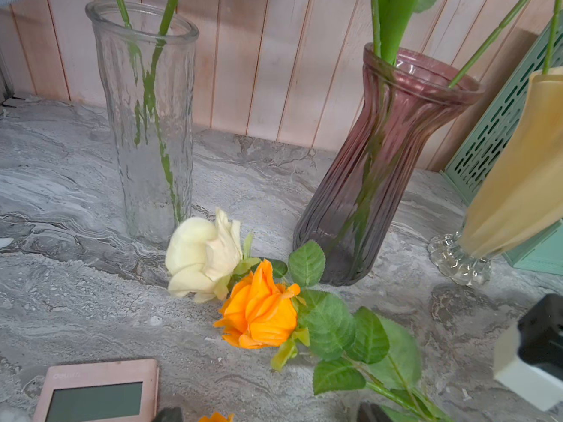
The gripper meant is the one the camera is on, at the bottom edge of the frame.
<question>Starting from the current fingertip position, how should the arm move in the gripper frame to reach the stem at (549, 54)?
(A) right 26.5 cm, up 12.2 cm and forward 25.9 cm
(B) right 26.5 cm, down 12.2 cm and forward 25.9 cm
(C) left 26.5 cm, down 12.2 cm and forward 25.9 cm
(D) left 26.5 cm, up 12.2 cm and forward 25.9 cm</question>
<answer>A</answer>
<question>How much more forward travel do the fingers need to be level with the pink calculator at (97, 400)?
(A) 3.6 cm
(B) 7.8 cm</question>
<answer>B</answer>
<question>In the approach direction, what's the distance between the fingertips and the orange rose at (257, 311)?
(A) 15.4 cm
(B) 9.3 cm</question>
<answer>B</answer>
<question>With respect to the gripper, is the pink calculator located on the left or on the right?
(A) right
(B) left</question>
<answer>B</answer>
